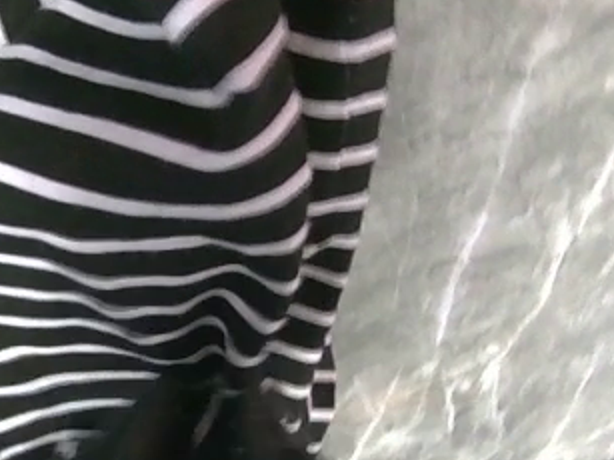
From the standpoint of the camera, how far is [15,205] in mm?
125

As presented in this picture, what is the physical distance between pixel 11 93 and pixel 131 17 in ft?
0.074

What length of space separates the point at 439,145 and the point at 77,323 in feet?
0.303

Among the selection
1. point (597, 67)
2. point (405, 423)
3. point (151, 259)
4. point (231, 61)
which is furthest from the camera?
point (405, 423)

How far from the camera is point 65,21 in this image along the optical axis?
12.0 centimetres

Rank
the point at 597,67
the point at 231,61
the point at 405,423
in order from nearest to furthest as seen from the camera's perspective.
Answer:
the point at 231,61 < the point at 597,67 < the point at 405,423

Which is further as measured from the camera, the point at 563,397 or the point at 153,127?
the point at 563,397

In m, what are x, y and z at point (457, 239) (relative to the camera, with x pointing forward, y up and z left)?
(0.199, -0.003, -0.037)

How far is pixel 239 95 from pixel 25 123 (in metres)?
0.037

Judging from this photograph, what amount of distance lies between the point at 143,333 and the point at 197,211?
1.06 inches

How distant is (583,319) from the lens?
0.744 feet

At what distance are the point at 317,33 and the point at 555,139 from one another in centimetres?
9.1

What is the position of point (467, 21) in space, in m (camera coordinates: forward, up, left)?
(0.170, 0.043, -0.033)

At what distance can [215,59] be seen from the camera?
10.5 cm

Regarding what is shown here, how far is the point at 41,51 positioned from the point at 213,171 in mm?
33

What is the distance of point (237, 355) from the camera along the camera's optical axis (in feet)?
0.438

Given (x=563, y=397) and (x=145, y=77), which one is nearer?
(x=145, y=77)

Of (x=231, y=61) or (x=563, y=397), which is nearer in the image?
(x=231, y=61)

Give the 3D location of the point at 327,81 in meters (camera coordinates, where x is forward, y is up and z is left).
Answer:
(0.125, 0.023, -0.003)

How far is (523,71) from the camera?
7.09 inches

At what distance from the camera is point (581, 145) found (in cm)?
19.5

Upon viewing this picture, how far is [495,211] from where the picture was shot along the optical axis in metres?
0.198

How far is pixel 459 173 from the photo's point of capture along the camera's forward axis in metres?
0.189
